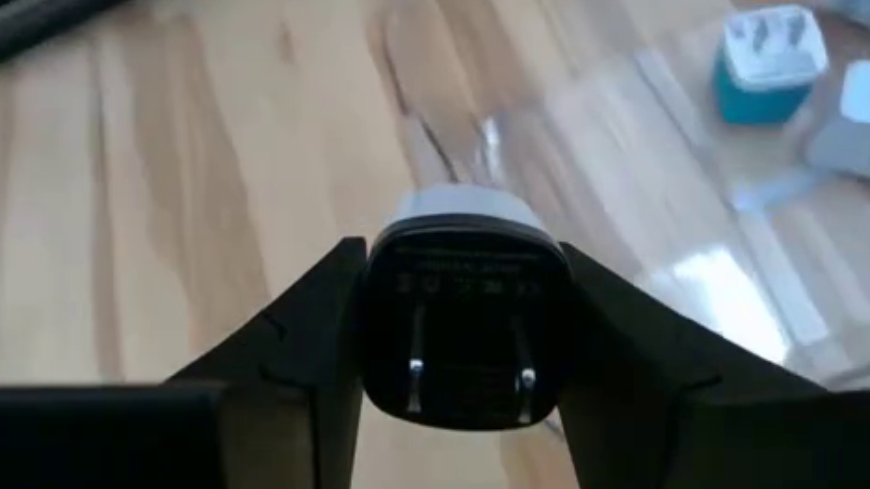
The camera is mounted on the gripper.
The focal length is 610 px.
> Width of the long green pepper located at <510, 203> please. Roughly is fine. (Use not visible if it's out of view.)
not visible
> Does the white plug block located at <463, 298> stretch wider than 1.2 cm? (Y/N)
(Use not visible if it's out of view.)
Y
